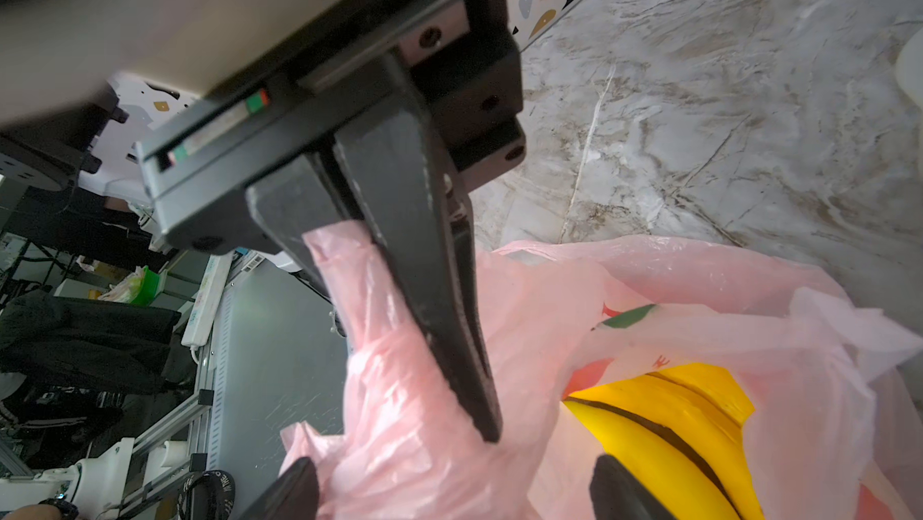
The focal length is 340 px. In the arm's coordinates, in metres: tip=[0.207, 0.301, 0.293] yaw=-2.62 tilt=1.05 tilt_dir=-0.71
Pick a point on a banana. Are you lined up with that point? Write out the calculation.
Banana: at (658, 465)
Where the gripper would land, going straight down: (458, 474)
Offset right in the image ≈ 0.040 m
Offset up in the image ≈ 0.007 m
Image right, in the arm's axes = (cos(yaw), sin(yaw)) = (cos(-2.62), sin(-2.62)) = (-0.867, -0.498)
Image up, in the arm's axes = (-sin(yaw), cos(yaw)) = (0.498, -0.867)
Move = offset right × image right + offset up × image up = 0.040 × (-0.867, -0.498) + 0.007 × (0.498, -0.867) = (-0.031, -0.026) m
Target = tip + move = (0.207, 0.301) + (-0.031, -0.026) = (0.176, 0.275) m
Length of the move = √((-0.031)² + (-0.026)²) = 0.040 m
Lined up (within 0.02 m)? 0.040 ≥ 0.02, so no
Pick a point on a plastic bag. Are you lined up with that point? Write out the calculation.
Plastic bag: at (434, 496)
Where the gripper would land, going straight down: (458, 474)
Offset right in the image ≈ 0.006 m (as if seen from straight overhead; perspective puts the point's pixel left of the landing spot)
Offset up in the image ≈ -0.004 m
Image right, in the arm's axes = (cos(yaw), sin(yaw)) = (cos(-2.62), sin(-2.62)) = (-0.867, -0.498)
Image up, in the arm's axes = (-sin(yaw), cos(yaw)) = (0.498, -0.867)
Move = offset right × image right + offset up × image up = 0.006 × (-0.867, -0.498) + (-0.004) × (0.498, -0.867) = (-0.007, 0.000) m
Target = tip + move = (0.207, 0.301) + (-0.007, 0.000) = (0.200, 0.301) m
Length of the move = √((-0.007)² + 0.000²) = 0.007 m
Lined up (within 0.02 m)? 0.007 < 0.02, so yes
